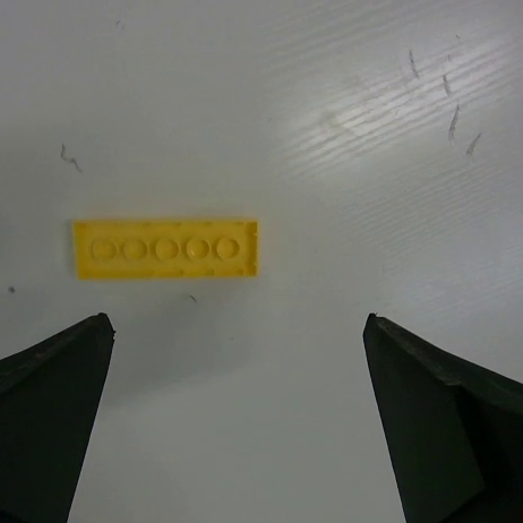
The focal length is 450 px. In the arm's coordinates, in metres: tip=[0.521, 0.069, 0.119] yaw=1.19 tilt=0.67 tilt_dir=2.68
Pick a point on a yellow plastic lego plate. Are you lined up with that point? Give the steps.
Yellow plastic lego plate: at (208, 248)
Spot straight below the gripper: (232, 270)
Gap right in the image ≈ -0.012 m
Gap up in the image ≈ 0.014 m
Image right, in the arm's axes = (cos(yaw), sin(yaw)) = (cos(1.19), sin(1.19)) = (0.372, 0.928)
Image up, in the arm's axes = (-sin(yaw), cos(yaw)) = (-0.928, 0.372)
Move = gap right · image right + gap up · image up = -0.012 · (0.372, 0.928) + 0.014 · (-0.928, 0.372) = (-0.017, -0.006) m
Goal = tip + move = (0.521, 0.069) + (-0.017, -0.006) = (0.504, 0.063) m
Distance to move = √((-0.017)² + (-0.006)²) = 0.018 m
Lined up (within 0.02 m)? 0.018 < 0.02, so yes
